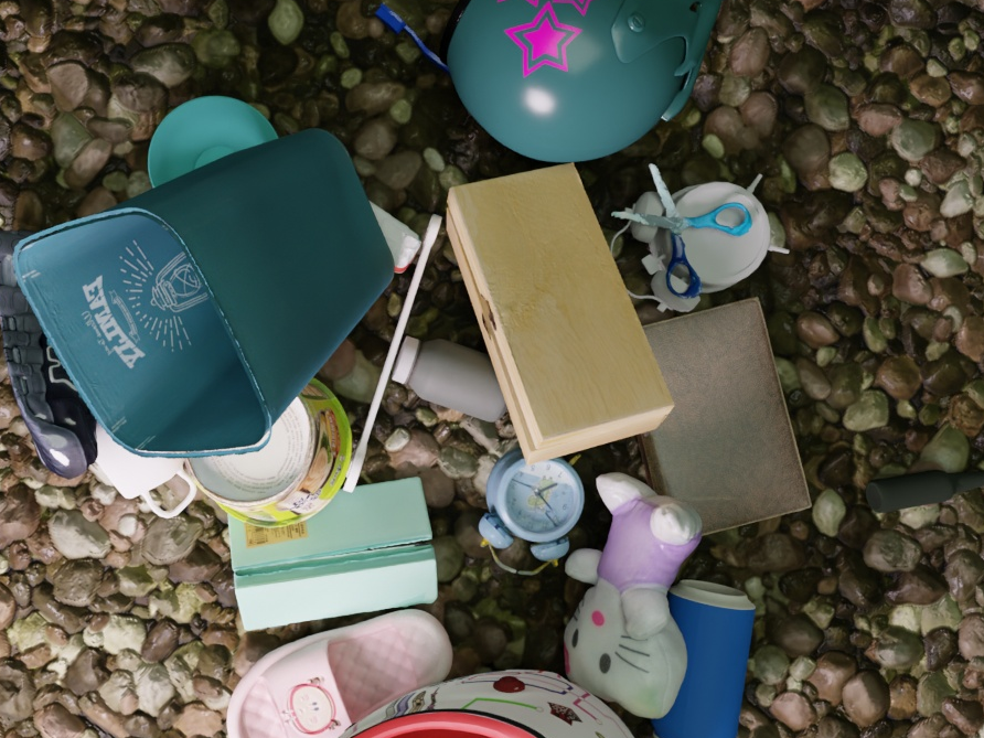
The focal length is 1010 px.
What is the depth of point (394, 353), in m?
0.947
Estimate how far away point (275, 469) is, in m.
0.848
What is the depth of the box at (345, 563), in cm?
95.0
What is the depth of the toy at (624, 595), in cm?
91.4
